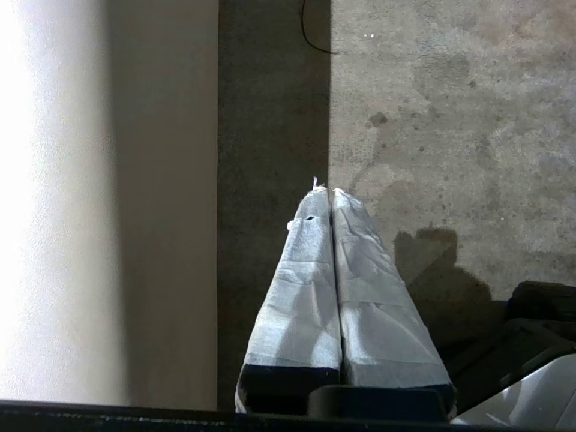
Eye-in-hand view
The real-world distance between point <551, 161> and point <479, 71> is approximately 16.4cm.
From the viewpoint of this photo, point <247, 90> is 55.6cm away.
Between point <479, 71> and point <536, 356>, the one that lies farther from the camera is point <479, 71>.
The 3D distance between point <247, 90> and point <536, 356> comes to 46.3cm.
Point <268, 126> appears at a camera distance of 56.1cm.
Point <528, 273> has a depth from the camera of 56.8cm.
